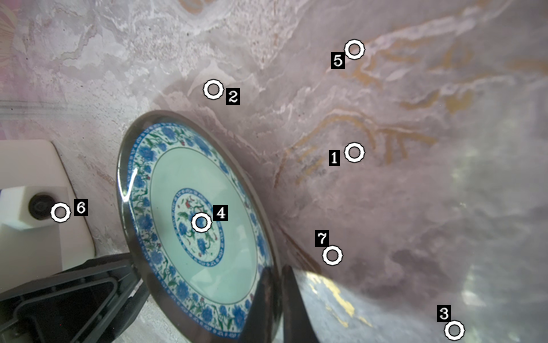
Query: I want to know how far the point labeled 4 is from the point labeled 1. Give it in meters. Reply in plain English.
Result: Around 0.103m.
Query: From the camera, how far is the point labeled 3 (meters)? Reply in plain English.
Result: The depth is 0.070m.
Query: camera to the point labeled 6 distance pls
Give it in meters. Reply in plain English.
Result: Depth: 0.173m.
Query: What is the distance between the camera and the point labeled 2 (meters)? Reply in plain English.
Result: That's 0.108m.
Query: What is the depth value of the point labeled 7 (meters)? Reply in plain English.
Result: I'd estimate 0.089m.
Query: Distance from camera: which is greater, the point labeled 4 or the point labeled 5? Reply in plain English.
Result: The point labeled 4, by depth.
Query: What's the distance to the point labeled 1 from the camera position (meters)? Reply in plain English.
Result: I'd estimate 0.076m.
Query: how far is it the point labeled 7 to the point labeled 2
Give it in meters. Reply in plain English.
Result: I'd say 0.101m.
